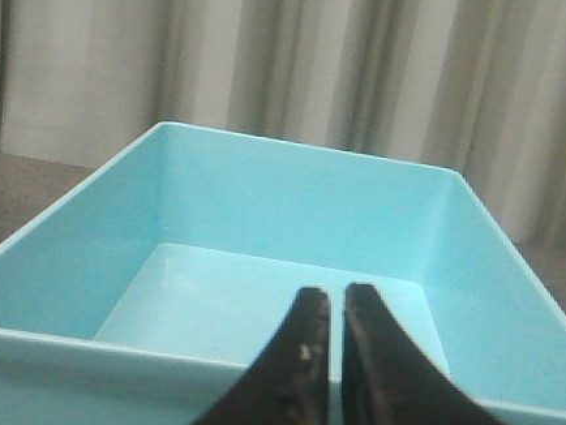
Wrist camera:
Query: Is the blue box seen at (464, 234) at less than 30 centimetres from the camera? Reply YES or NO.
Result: NO
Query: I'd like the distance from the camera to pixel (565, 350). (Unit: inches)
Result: 10.3 inches
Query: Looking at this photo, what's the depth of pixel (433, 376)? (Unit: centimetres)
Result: 8.0 centimetres
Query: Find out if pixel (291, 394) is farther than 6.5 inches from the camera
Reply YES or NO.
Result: NO
